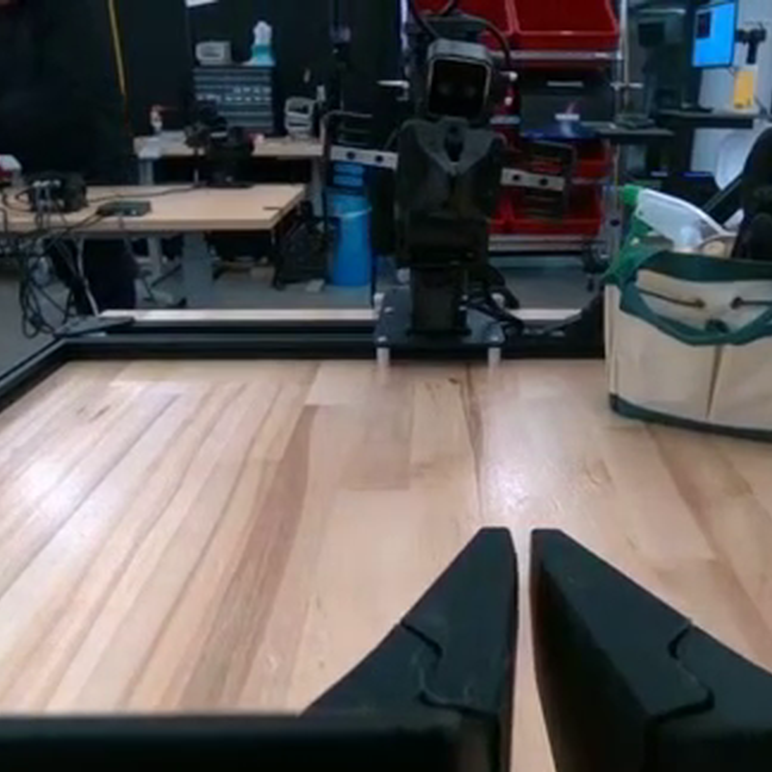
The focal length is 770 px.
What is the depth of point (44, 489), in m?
0.512
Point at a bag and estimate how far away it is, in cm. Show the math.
Location: (746, 337)
Endpoints: (741, 434), (752, 260)
Span in pixels = sqrt((752 - 741)^2 + (434 - 260)^2) = 174 px
True span ≈ 13.2 cm
Distance = focal length * true span / span in pixels = 770 * 13.2 / 174 = 58.4 cm
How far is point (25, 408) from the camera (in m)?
0.637
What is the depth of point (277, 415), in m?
0.630
